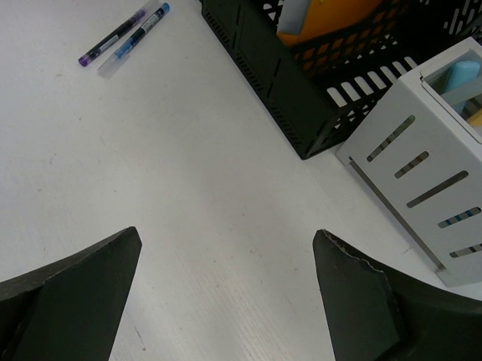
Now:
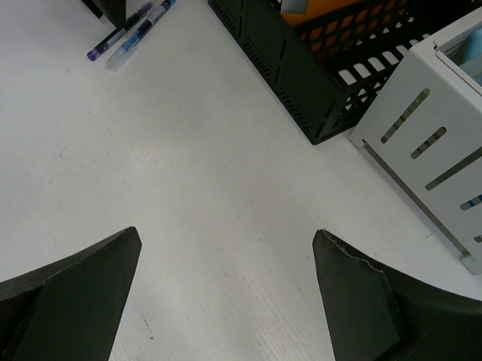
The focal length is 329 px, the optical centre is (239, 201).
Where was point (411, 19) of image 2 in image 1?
[395, 42]
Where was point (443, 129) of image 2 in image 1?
[426, 153]
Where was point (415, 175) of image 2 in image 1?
[398, 194]
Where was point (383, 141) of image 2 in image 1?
[369, 160]
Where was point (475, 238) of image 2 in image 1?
[451, 254]
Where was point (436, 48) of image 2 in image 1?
[422, 78]
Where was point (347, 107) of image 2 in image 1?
[336, 126]
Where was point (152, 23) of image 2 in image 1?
[145, 31]
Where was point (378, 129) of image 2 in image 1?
[365, 149]
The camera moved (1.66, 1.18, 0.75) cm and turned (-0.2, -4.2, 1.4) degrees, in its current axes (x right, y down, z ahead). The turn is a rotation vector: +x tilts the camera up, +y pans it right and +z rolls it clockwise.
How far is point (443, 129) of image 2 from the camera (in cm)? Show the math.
In image 1: (426, 153)
Lens distortion: small
With the camera's turn undone = (426, 153) rotated by (0.2, 4.2, -1.4) degrees = (458, 145)
Disparity in y = 145 - 129 = 16 px
Pixels from centre = 145 - 201 = -56 px
Depth = (focal length * move down - pixels from centre * move ahead) / disparity = (329 * 1.18 - (-56) * 0.75) / 16 = (388.22 - (-42)) / 16 = 430.22 / 16 = 26.9 cm
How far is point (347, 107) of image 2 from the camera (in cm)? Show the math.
In image 1: (336, 126)
Lens distortion: small
With the camera's turn undone = (336, 126) rotated by (0.2, 4.2, -1.4) degrees = (361, 120)
Disparity in x = 361 - 347 = 14 px
Pixels from centre = 361 - 239 = 122 px
Depth = (focal length * move right - pixels from centre * move ahead) / disparity = (329 * 1.66 - 122 * 0.75) / 14 = (546.14 - 91.5) / 14 = 454.64 / 14 = 32.5 cm
